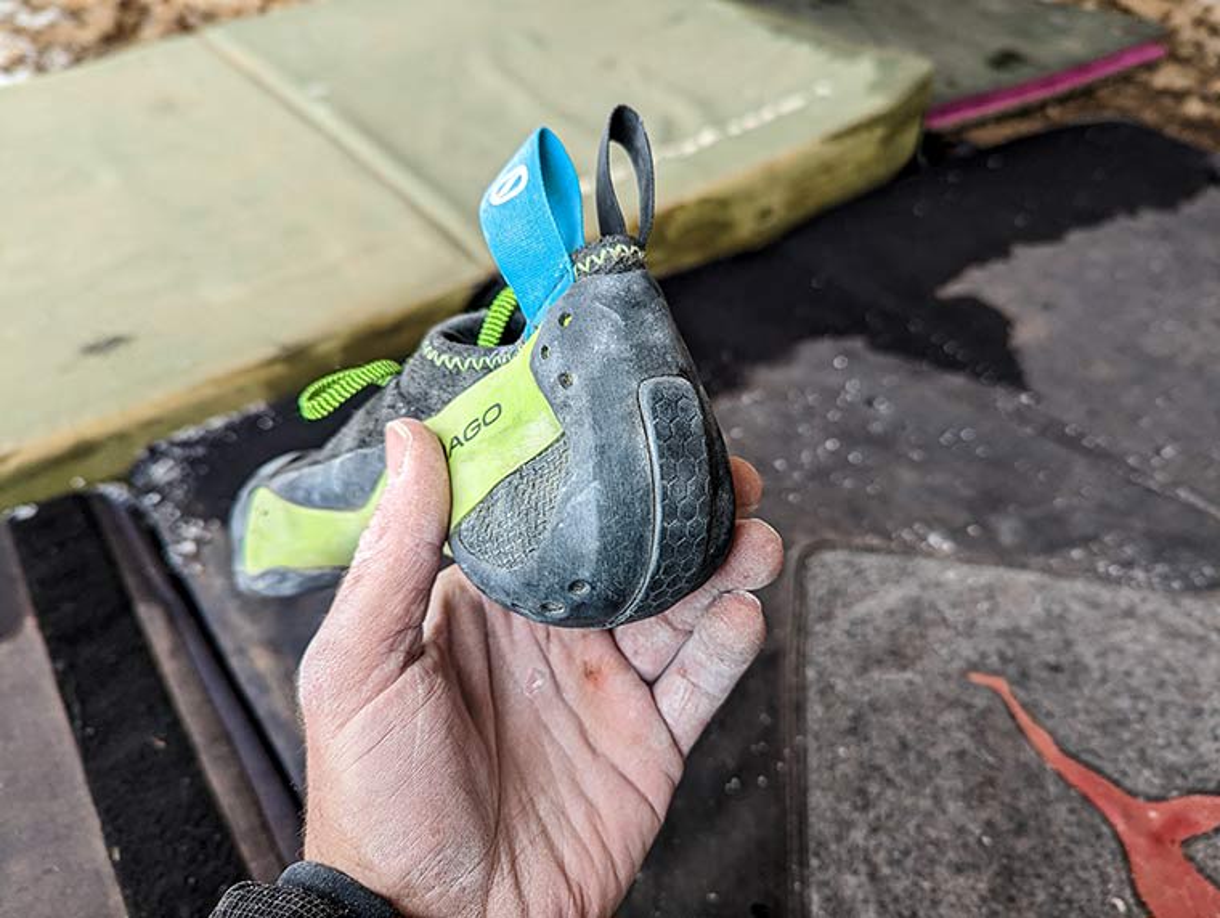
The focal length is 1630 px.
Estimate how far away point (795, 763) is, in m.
0.691
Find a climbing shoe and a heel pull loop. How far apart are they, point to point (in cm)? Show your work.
Climbing shoe: pixel (530, 419), depth: about 52.9 cm
Heel pull loop: pixel (644, 174), depth: about 52.3 cm
Offset in the image plane: about 8.7 cm
Depth offset = 52.9 - 52.3 = 0.6 cm
Total distance = sqrt(offset in the image plane^2 + depth offset^2) = sqrt(8.7^2 + 0.6^2) = 8.7 cm
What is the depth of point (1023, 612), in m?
0.751
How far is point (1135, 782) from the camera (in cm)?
67.6
